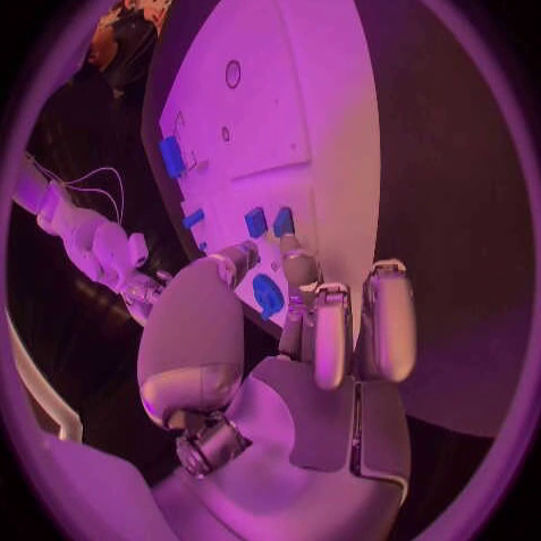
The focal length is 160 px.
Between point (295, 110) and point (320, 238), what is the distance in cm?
9.1

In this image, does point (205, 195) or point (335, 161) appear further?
point (205, 195)

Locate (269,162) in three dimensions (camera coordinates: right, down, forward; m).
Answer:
(-0.001, -0.078, 0.125)

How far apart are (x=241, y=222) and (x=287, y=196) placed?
93 mm

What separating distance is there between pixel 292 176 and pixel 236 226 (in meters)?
0.117

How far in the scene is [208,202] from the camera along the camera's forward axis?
0.798ft

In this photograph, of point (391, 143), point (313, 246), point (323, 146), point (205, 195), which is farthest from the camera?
point (205, 195)

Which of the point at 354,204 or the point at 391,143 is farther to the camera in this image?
the point at 354,204

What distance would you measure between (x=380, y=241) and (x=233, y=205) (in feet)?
0.584

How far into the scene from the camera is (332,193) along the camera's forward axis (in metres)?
0.109

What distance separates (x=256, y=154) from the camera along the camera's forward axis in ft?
0.426

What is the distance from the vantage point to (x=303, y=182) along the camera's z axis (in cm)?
11.9

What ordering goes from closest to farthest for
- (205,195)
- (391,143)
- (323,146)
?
(391,143) → (323,146) → (205,195)

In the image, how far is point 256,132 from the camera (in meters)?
0.117

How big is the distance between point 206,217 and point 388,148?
0.278 meters

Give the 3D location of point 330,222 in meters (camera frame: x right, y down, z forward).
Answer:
(0.052, -0.033, 0.124)

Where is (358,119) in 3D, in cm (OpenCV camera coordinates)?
(5.7, -7.9, 7.1)

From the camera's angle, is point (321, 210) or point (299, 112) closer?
point (299, 112)

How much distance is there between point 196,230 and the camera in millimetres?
323

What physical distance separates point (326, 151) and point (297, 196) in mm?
40

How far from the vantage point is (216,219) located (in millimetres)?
250

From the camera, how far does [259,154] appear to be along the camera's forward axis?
0.128 meters

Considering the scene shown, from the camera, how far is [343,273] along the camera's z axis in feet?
0.462
